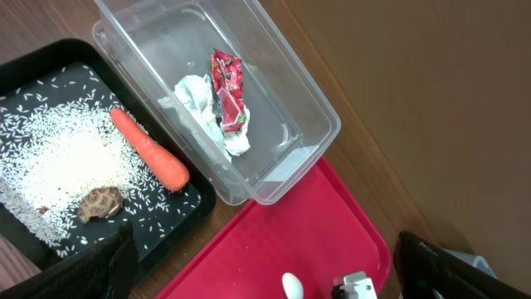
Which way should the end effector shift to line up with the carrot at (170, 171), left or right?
Left.
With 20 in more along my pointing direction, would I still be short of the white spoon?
No.
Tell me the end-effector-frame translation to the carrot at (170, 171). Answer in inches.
Left by 4.8 in, down by 4.1 in and forward by 8.9 in.
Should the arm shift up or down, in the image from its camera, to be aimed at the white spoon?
Down.
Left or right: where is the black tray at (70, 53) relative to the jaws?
Left.
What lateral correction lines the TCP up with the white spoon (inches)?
Right by 1.7 in.
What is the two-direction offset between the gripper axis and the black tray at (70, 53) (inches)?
Left by 9.7 in and up by 1.3 in.
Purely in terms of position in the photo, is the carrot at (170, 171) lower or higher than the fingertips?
Higher.
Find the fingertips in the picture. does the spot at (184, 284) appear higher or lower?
Lower.
